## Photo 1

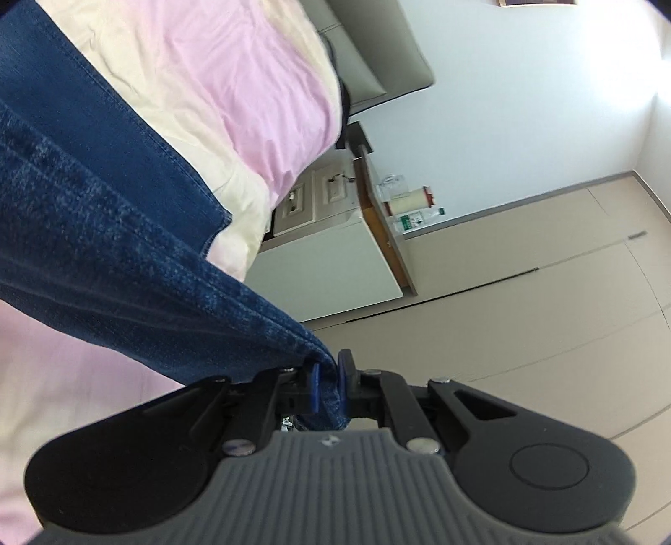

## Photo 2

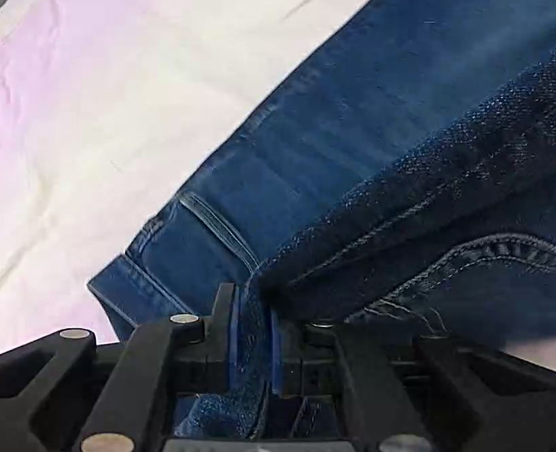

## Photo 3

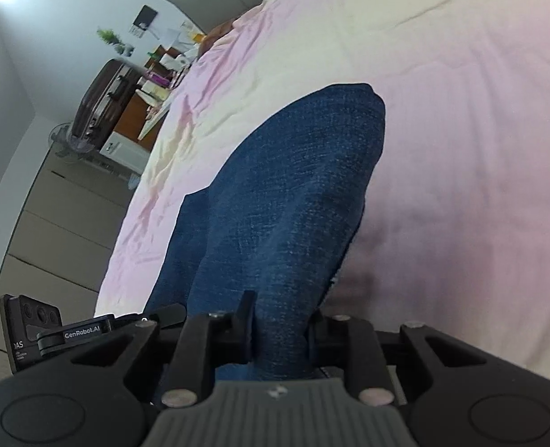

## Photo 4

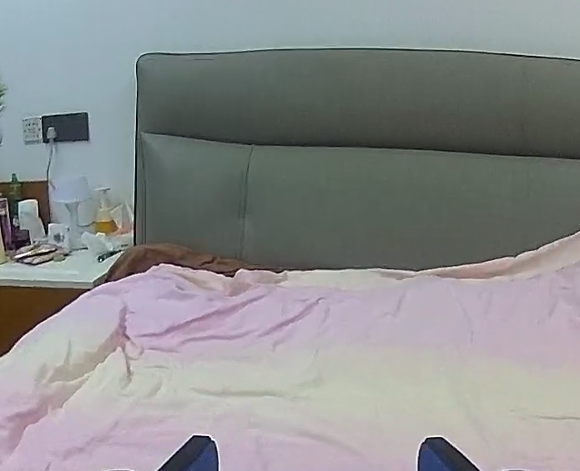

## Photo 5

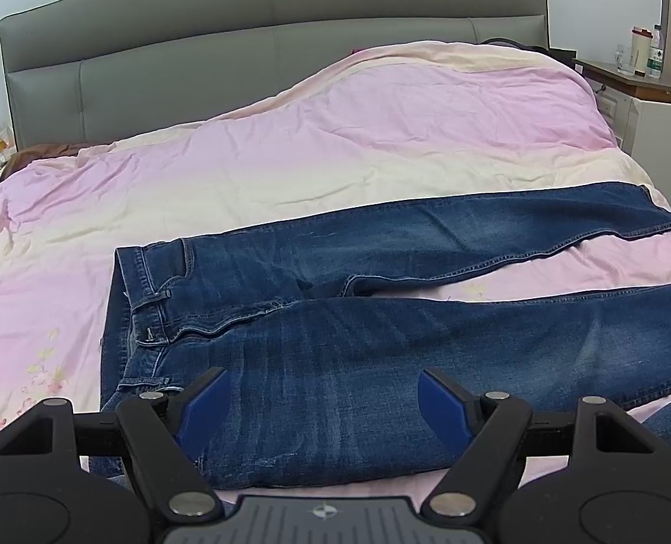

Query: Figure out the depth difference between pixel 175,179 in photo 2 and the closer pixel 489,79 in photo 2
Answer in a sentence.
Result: Along the viewing axis, pixel 175,179 in photo 2 lies beyond pixel 489,79 in photo 2 by 103 millimeters.
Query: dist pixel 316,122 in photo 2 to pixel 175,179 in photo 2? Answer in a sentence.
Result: The distance of pixel 316,122 in photo 2 from pixel 175,179 in photo 2 is about 126 millimeters.
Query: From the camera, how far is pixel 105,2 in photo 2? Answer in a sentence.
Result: Measured from the camera, pixel 105,2 in photo 2 is 530 millimeters away.
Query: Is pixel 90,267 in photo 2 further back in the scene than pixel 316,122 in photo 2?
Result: Yep.
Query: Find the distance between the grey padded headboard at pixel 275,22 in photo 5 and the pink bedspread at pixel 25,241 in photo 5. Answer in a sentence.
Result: The grey padded headboard at pixel 275,22 in photo 5 and the pink bedspread at pixel 25,241 in photo 5 are 923 millimeters apart.
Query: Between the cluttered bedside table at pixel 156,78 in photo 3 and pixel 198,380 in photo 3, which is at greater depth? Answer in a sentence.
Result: In terms of distance to the camera, between the cluttered bedside table at pixel 156,78 in photo 3 and pixel 198,380 in photo 3 the larger belongs to the cluttered bedside table at pixel 156,78 in photo 3.
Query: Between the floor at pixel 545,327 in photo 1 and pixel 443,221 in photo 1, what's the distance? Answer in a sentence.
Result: The floor at pixel 545,327 in photo 1 and pixel 443,221 in photo 1 are 761 millimeters apart.
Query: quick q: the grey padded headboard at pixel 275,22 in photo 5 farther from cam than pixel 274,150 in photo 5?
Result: Yep.
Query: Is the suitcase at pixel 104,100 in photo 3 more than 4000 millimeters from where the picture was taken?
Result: Nope.
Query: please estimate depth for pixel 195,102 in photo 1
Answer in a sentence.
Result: Pixel 195,102 in photo 1 sits 395 millimeters from the camera.
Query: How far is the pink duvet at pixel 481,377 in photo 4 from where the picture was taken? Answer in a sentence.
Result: The z-distance from the camera to the pink duvet at pixel 481,377 in photo 4 is 796 millimeters.
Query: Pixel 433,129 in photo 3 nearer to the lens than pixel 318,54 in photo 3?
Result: Yep.
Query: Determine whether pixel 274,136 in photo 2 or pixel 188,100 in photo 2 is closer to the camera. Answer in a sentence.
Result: Between pixel 274,136 in photo 2 and pixel 188,100 in photo 2, the one closer to the camera is pixel 274,136 in photo 2.
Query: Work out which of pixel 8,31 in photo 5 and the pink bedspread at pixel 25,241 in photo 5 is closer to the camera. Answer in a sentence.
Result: Pixel 8,31 in photo 5 and the pink bedspread at pixel 25,241 in photo 5 differ in depth, and the closer of them is the pink bedspread at pixel 25,241 in photo 5.
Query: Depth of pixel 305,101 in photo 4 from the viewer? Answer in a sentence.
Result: From where the picture was taken, pixel 305,101 in photo 4 is about 1408 millimeters away.
